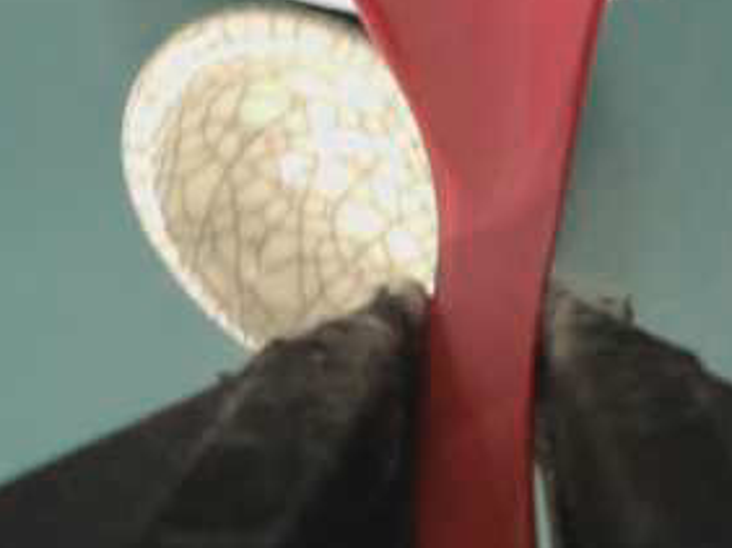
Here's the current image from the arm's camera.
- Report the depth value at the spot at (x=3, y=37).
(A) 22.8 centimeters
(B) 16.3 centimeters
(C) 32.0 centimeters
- C
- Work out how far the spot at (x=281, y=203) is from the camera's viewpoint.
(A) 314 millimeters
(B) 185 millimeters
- A
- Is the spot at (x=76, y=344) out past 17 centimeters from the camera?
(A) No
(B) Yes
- B
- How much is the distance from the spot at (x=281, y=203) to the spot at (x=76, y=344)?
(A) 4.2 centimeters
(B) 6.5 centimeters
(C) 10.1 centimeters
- B
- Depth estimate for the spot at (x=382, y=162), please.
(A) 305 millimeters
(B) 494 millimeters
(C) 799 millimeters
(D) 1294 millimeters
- A
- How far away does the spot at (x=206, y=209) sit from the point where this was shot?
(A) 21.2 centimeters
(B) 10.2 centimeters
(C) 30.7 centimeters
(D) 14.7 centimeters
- C
